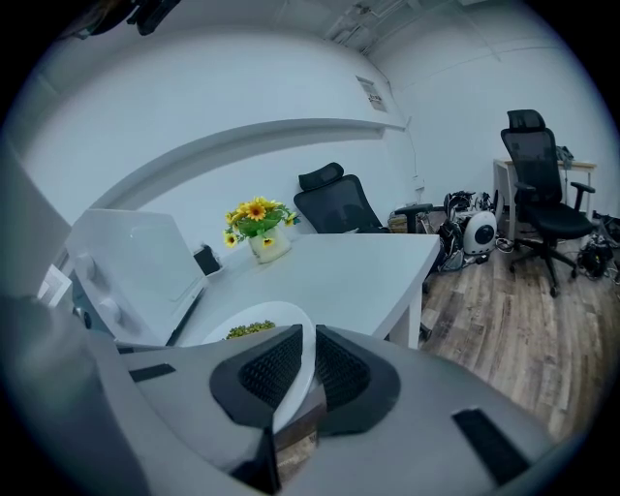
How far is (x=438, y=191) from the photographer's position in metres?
1.742

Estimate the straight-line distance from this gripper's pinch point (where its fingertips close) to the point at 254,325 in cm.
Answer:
7.0

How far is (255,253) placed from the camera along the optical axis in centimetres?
38.0

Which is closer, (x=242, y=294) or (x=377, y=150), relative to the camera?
(x=242, y=294)

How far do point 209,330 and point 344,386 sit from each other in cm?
20.9

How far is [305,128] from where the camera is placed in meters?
1.035

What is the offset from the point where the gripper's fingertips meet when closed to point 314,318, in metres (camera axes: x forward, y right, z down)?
(0.029, 0.011, 0.012)

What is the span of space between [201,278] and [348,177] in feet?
3.584

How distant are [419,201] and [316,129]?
6.482 feet

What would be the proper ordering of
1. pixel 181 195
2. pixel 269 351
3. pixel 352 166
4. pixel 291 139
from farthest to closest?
1. pixel 352 166
2. pixel 291 139
3. pixel 181 195
4. pixel 269 351

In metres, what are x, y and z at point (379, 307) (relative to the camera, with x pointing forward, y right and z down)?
(0.118, 0.061, 0.049)

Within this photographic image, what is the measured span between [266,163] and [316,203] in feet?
1.552

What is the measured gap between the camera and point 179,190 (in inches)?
27.49

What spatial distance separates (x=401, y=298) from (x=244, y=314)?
0.551ft

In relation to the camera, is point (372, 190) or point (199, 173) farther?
point (372, 190)

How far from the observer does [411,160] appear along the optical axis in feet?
5.847

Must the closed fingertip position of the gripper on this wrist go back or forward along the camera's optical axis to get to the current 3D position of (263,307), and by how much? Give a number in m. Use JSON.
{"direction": "forward", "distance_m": 0.051}

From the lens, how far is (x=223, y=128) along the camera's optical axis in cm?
65.3

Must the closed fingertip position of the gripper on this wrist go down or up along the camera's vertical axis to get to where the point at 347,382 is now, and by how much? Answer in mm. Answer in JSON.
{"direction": "down", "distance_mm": 21}

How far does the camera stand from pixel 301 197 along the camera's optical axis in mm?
1014

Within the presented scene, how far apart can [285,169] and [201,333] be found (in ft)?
3.696

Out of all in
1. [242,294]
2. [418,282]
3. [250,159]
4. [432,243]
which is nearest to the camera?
[418,282]

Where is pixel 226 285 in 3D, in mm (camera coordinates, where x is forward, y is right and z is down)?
(343, -217, 86)

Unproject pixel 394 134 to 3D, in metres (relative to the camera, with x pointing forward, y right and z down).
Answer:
(1.577, 1.202, -1.676)

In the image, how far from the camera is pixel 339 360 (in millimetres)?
75

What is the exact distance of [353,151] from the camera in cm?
131.1

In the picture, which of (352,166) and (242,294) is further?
(352,166)
